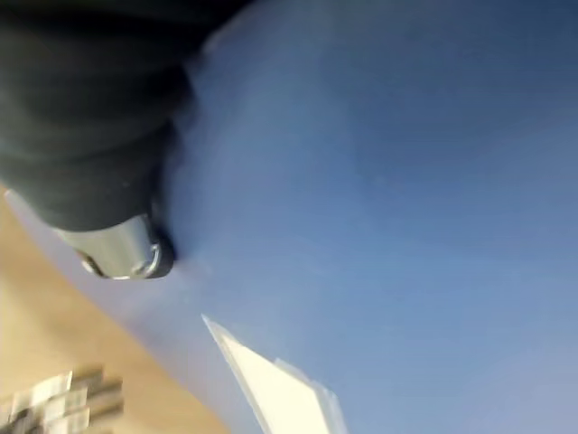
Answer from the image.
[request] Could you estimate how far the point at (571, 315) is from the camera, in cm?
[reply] I'd say 12 cm.
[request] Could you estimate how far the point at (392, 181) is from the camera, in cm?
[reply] I'd say 13 cm.
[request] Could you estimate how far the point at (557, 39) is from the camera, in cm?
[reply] I'd say 8 cm.
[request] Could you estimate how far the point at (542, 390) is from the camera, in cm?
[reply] I'd say 14 cm.
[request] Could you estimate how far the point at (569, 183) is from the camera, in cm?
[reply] I'd say 10 cm.
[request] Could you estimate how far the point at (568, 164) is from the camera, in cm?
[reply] I'd say 10 cm.
